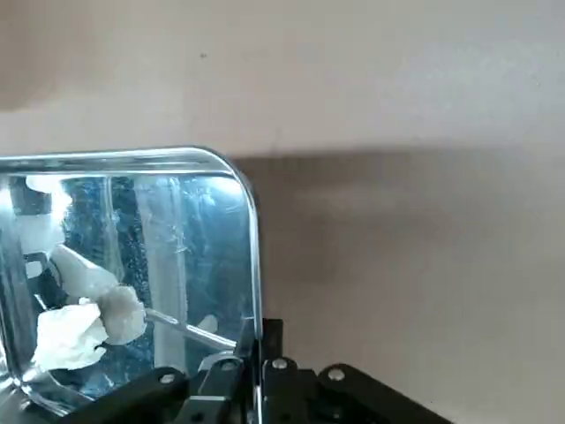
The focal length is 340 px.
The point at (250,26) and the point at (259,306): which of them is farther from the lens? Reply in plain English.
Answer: The more distant is the point at (250,26).
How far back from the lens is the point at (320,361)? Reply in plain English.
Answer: The camera is 326 mm from the point at (320,361).
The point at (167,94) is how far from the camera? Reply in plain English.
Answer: It's 318 mm away.
